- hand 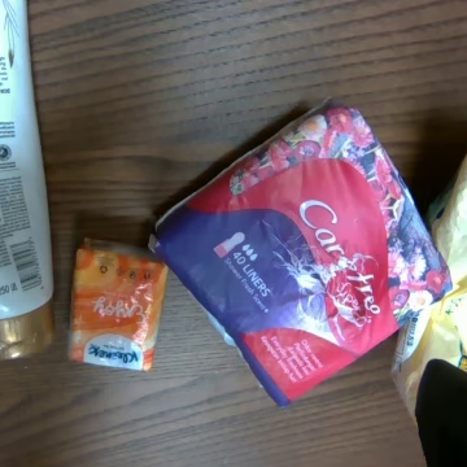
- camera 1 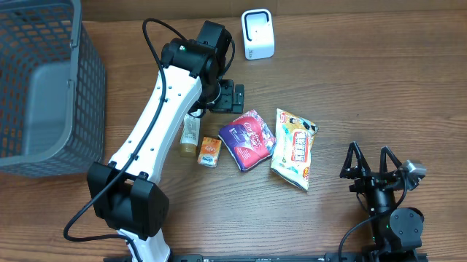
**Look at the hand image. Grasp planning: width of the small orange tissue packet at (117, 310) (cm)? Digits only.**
5.2

